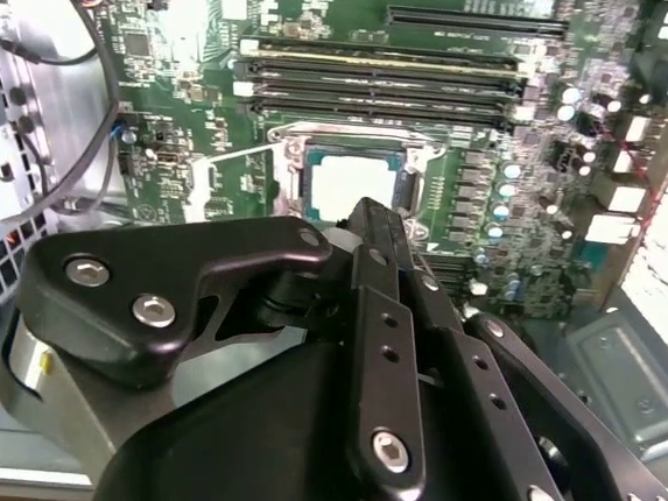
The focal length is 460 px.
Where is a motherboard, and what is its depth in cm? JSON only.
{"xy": [487, 108], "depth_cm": 25.5}
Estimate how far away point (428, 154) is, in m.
0.272
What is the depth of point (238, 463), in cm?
6.2
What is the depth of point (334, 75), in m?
0.249
